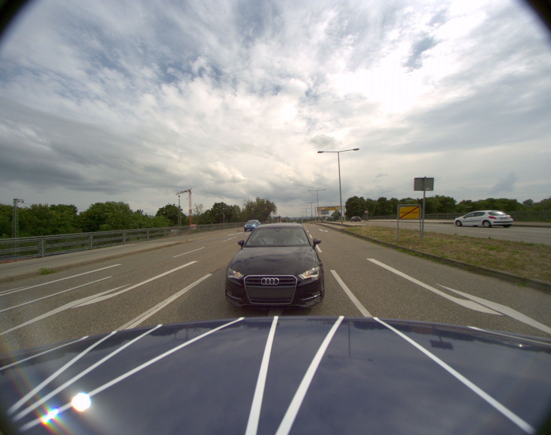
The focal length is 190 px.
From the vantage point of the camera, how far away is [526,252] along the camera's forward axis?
230 inches

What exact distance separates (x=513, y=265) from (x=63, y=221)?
93.5 m

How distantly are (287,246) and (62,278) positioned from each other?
805 cm

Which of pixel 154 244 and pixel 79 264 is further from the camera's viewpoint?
pixel 154 244

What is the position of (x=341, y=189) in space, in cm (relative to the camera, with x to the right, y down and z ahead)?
(893, -412, 2669)

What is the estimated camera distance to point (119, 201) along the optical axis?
69437mm

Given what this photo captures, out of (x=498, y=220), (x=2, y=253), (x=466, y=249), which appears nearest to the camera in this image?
(x=466, y=249)

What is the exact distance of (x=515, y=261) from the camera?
17.4ft

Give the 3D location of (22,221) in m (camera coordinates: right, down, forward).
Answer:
(-72.77, 0.40, 55.51)

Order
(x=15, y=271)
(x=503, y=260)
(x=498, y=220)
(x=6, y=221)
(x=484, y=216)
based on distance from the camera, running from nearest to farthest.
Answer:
(x=503, y=260)
(x=15, y=271)
(x=498, y=220)
(x=484, y=216)
(x=6, y=221)

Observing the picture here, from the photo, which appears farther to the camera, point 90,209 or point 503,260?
point 90,209

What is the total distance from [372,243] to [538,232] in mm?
11396

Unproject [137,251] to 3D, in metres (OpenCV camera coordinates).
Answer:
(-8.20, 1.87, 11.44)

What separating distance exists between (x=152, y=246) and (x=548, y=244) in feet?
66.1

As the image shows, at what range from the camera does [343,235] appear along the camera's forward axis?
15.8 m

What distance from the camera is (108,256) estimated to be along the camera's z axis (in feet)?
32.7

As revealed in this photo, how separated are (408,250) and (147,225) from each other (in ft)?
258

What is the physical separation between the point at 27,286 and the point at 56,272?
1428mm

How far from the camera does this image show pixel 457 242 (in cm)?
810

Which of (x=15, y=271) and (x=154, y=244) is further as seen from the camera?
(x=154, y=244)

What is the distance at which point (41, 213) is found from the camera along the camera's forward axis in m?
58.6

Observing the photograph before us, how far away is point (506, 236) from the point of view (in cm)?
1044

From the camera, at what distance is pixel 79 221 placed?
6606cm
